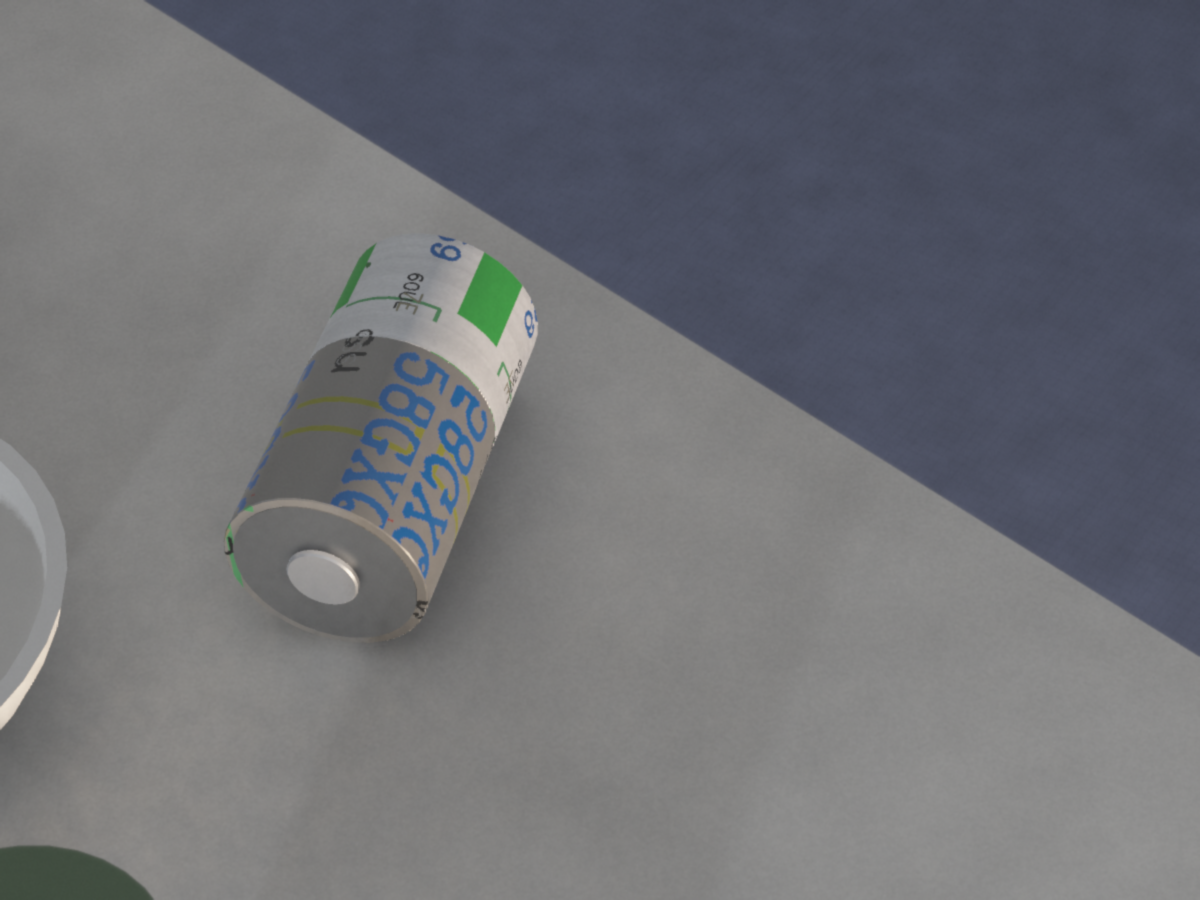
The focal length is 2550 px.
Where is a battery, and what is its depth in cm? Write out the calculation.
Location: (384, 440)
Edge pixels: (298, 626), (482, 251)
Size in the image = √((482 - 298)² + (626 - 251)²) = 418 px
Actual size ≈ 6.8 cm
Depth = focal length · actual size / size in the image = 2550 · 6.8 / 418 = 41.5 cm
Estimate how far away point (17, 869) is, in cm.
22.6
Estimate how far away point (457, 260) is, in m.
0.416
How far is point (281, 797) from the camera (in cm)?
38.3
